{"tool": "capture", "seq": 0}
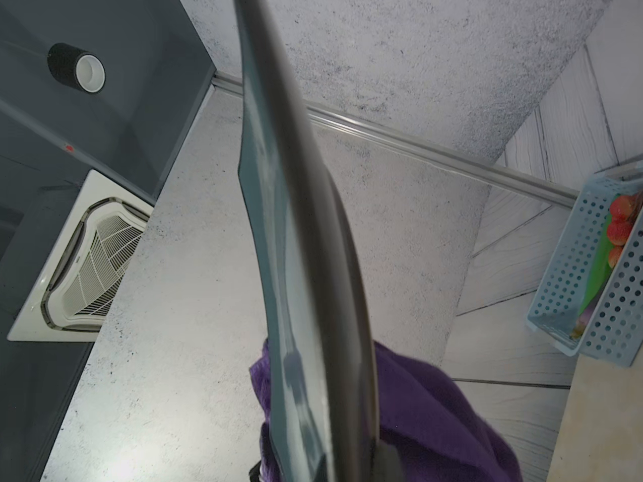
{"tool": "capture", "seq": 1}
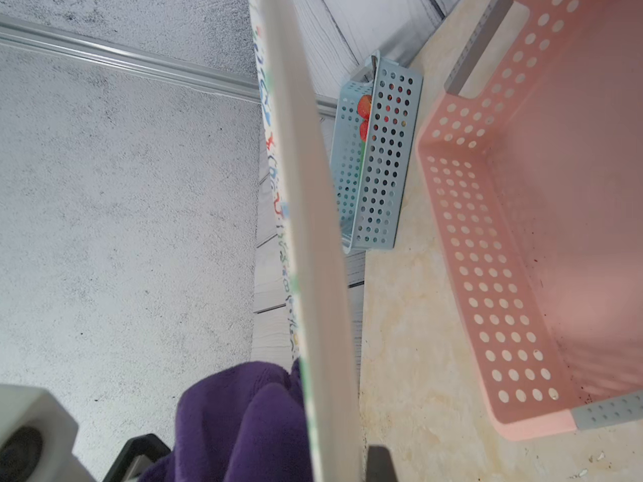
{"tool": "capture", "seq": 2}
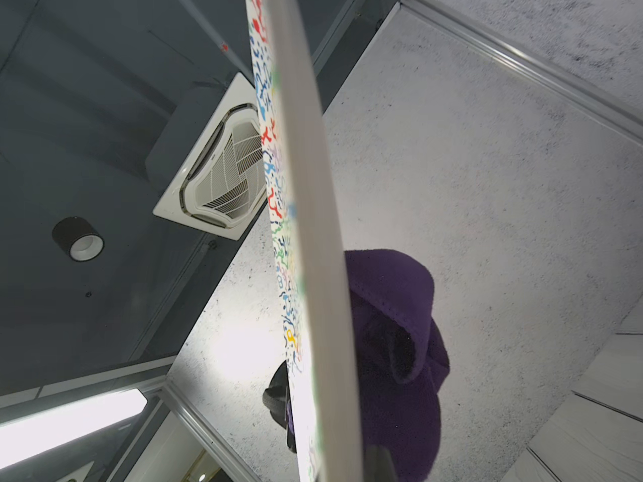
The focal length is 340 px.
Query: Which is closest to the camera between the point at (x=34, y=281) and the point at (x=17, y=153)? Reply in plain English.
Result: In the comparison between the point at (x=34, y=281) and the point at (x=17, y=153), the closer to the camera is the point at (x=17, y=153).
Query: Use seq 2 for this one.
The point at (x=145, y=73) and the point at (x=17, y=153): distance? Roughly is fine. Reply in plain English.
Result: Measured in 3D, the distance from the point at (x=145, y=73) to the point at (x=17, y=153) is 0.66 meters.
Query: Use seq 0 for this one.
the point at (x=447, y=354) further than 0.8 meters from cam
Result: no
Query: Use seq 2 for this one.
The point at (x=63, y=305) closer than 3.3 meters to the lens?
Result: yes
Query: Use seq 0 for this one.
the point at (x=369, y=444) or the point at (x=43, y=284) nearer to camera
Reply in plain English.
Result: Depth-wise, of the point at (x=369, y=444) and the point at (x=43, y=284), the nearer is the point at (x=369, y=444).
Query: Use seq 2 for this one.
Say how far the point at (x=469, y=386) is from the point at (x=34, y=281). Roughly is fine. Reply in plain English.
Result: Measured in 3D, the distance from the point at (x=469, y=386) to the point at (x=34, y=281) is 2.26 meters.
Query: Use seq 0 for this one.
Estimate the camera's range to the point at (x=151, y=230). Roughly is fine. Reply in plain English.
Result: From the lens, the point at (x=151, y=230) is about 0.73 meters away.
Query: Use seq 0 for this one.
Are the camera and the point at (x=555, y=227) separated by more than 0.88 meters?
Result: no
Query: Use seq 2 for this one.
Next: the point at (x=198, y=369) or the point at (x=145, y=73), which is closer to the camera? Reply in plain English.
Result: Comparing how far the point at (x=198, y=369) and the point at (x=145, y=73) are from the camera, the nearer is the point at (x=198, y=369).
